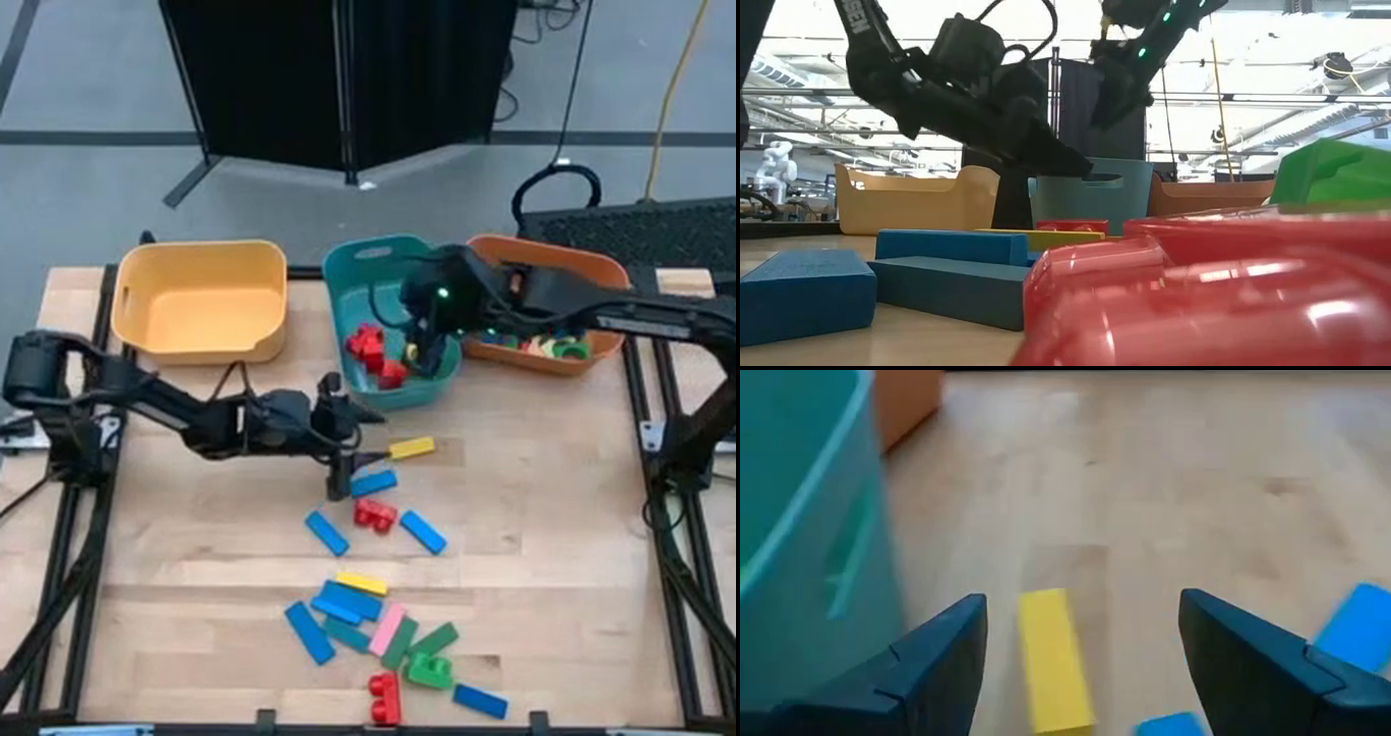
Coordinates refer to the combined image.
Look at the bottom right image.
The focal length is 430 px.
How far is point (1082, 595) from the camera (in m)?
0.229
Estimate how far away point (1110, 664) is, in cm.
19.7
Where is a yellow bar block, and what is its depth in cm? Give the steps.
Pixel: (1052, 662)
Endpoints: (1025, 671), (1083, 663)
Apparent size = sqrt((1083 - 1025)^2 + (671 - 663)^2) = 59 px
Real size ≈ 2.5 cm
Distance = focal length * real size / apparent size = 430 * 2.5 / 59 = 18.2 cm
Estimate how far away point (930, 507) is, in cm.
29.4
